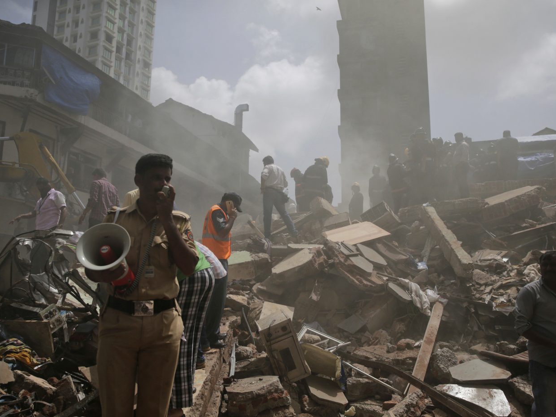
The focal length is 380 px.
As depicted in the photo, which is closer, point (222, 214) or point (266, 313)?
point (222, 214)

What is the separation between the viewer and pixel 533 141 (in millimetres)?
16715

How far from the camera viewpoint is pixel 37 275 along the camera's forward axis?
411cm

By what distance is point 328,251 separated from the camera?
6774 mm

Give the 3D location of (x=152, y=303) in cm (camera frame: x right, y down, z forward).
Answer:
(-61, 46, 184)

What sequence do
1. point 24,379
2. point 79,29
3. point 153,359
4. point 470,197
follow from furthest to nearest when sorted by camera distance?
point 79,29 > point 470,197 > point 24,379 > point 153,359

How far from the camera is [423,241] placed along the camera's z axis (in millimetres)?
8394

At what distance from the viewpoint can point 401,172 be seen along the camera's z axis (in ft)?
33.6

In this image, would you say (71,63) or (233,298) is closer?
(233,298)

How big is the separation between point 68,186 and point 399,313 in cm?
1186

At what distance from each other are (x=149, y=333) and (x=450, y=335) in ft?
17.1

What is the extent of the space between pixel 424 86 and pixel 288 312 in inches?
874

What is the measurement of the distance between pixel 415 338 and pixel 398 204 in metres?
5.40

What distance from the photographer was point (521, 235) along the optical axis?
7.99m

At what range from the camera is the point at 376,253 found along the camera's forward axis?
7349 millimetres

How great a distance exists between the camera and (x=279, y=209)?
330 inches

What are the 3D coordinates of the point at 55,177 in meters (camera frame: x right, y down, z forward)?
(-8.37, -1.15, 14.19)

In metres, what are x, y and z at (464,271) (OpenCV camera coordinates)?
(3.09, 1.05, 6.25)

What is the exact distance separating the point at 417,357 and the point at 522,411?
3.80ft

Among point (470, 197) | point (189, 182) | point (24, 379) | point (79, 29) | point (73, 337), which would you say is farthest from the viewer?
point (79, 29)

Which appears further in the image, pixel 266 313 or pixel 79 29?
pixel 79 29

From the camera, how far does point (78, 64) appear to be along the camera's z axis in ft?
51.1

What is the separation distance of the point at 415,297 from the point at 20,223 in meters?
13.5
